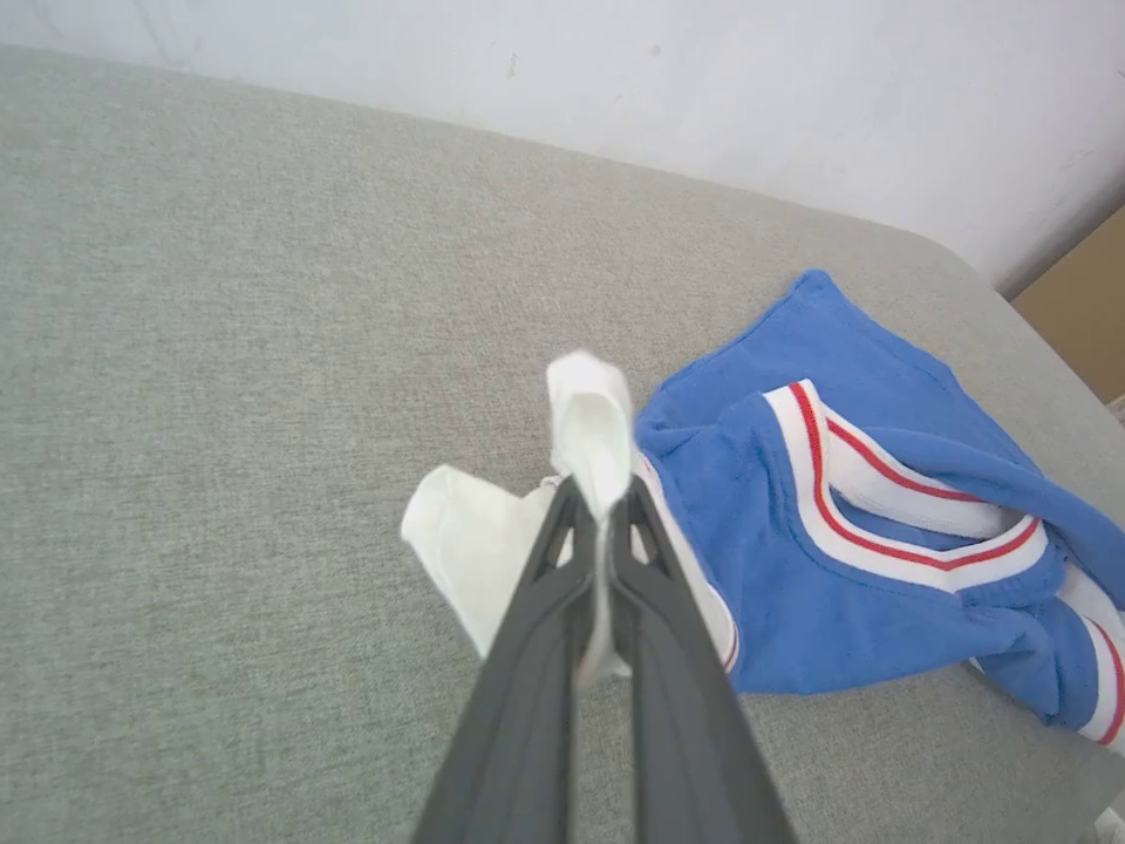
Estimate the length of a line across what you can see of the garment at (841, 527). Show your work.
True size ≈ 24.2 cm
Opposite edges: (677, 374), (1050, 723)
Size in pixels = √((1050 - 677)² + (723 - 374)²) = 511 px
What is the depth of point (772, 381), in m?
0.289
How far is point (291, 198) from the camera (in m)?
0.258
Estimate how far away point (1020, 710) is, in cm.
26.7
